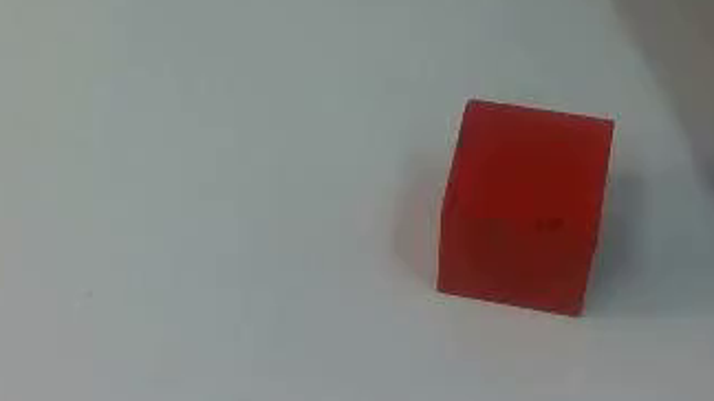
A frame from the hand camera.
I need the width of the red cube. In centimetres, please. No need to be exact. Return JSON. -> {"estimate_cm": 5}
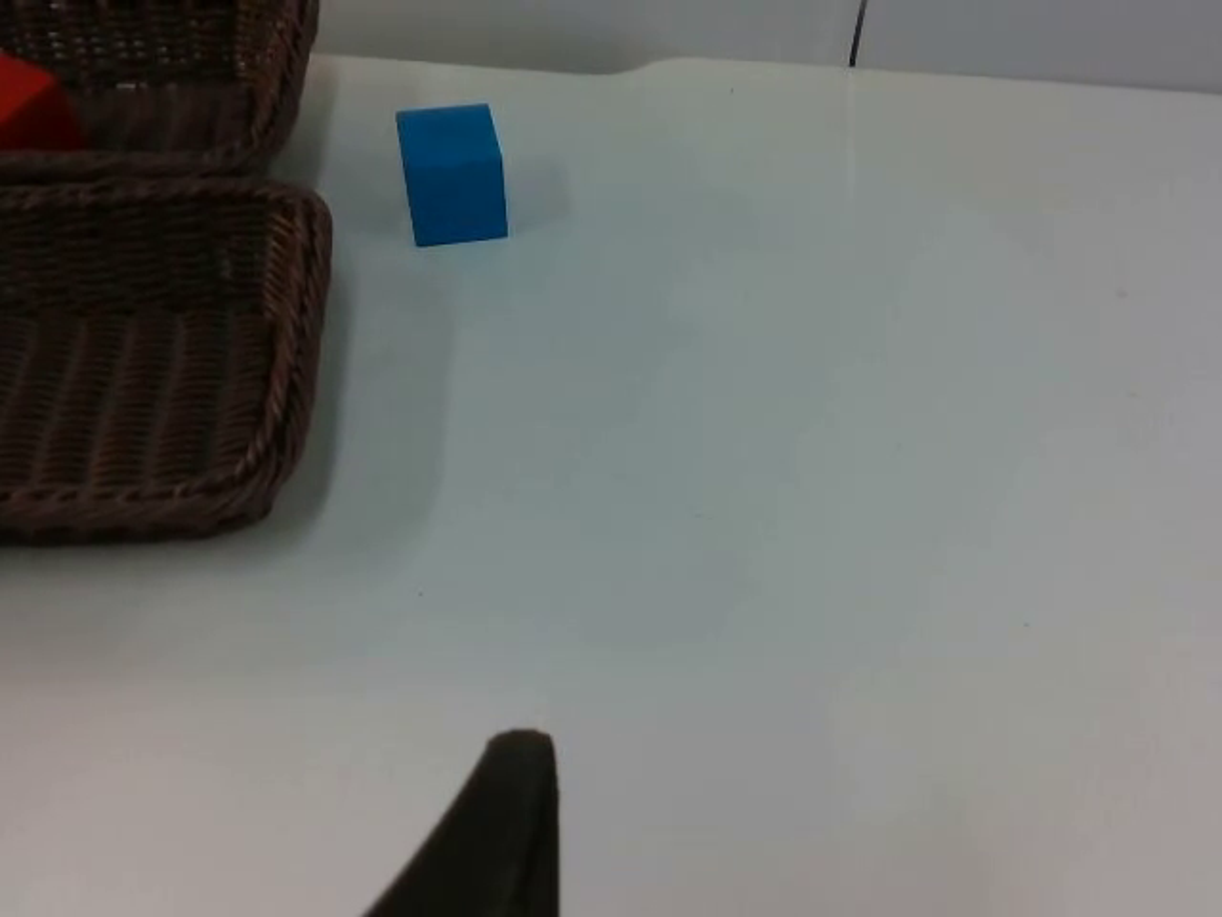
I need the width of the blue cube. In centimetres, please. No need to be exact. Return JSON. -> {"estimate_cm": 5}
